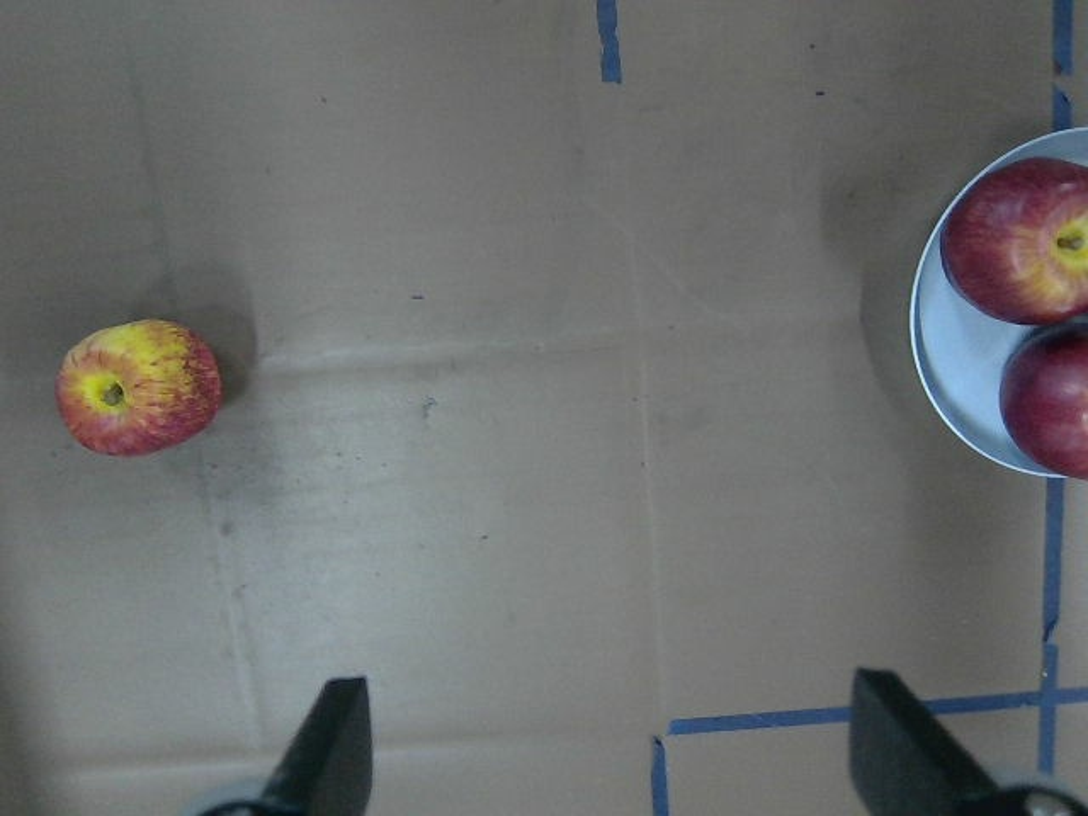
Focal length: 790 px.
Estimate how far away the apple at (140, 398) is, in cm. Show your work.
Actual size ~ 6.2 cm
Endpoints: (122, 326), (154, 451)
Apparent size = sqrt((154 - 122)**2 + (451 - 326)**2) = 129 px
Distance from the camera = focal length * actual size / apparent size = 790 * 6.2 / 129 = 38.0 cm
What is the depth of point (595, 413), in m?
0.439
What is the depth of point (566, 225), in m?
0.422
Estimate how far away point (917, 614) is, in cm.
46.0
